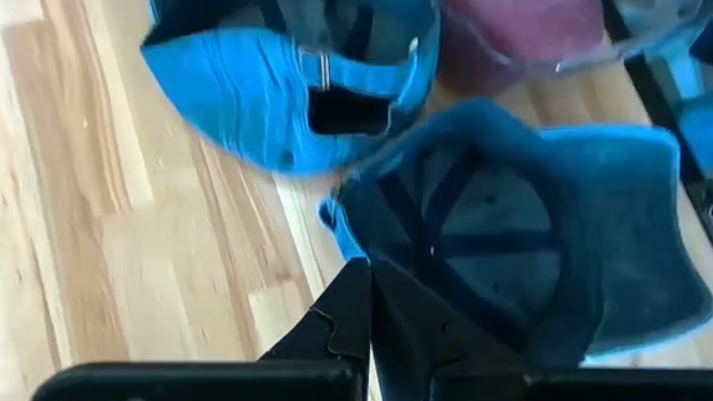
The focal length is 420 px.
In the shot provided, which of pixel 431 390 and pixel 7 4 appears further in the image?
pixel 7 4

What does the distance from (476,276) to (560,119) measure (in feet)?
0.514

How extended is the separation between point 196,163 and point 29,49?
0.161 metres

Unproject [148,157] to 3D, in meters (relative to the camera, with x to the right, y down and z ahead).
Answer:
(-0.156, -0.032, 0.306)

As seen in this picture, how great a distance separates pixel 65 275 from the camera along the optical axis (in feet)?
0.925

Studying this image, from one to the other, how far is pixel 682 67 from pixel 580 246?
201mm

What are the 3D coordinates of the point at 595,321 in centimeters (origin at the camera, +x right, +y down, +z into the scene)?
(15.7, 8.0, 27.8)

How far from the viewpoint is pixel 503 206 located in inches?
12.59

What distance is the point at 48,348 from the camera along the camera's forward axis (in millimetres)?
271

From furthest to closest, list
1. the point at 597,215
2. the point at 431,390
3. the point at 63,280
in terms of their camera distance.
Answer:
the point at 597,215
the point at 63,280
the point at 431,390

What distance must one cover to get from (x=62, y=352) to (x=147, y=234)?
96mm

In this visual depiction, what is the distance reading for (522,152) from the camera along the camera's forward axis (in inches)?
11.74

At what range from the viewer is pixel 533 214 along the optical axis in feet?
1.054

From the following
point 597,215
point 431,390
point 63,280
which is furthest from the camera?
point 597,215

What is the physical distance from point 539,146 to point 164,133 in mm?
272

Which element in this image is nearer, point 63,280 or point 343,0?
point 63,280

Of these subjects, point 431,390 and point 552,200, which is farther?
point 552,200

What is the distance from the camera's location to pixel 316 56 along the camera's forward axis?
0.228 metres

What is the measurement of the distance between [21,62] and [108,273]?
0.181 metres

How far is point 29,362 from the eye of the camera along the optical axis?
10.53 inches

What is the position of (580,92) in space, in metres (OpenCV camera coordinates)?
(0.190, -0.092, 0.362)

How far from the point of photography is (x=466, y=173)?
32.2cm

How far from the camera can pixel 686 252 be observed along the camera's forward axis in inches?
12.16
